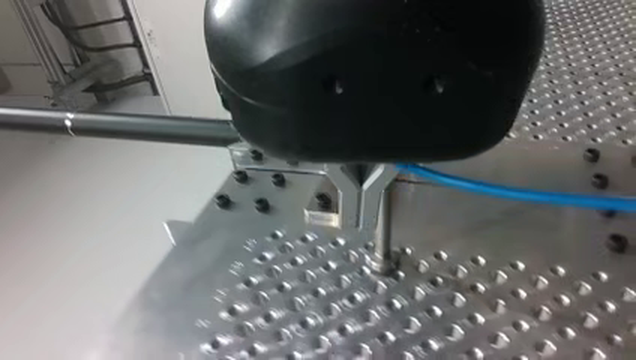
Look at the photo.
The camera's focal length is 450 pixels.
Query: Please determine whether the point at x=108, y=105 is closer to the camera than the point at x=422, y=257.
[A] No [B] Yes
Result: A
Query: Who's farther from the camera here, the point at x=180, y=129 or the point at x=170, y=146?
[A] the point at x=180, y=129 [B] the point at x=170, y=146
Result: B
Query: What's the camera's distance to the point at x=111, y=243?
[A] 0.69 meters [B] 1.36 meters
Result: B
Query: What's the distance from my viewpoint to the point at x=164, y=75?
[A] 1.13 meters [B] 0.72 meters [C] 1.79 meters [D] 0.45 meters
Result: C
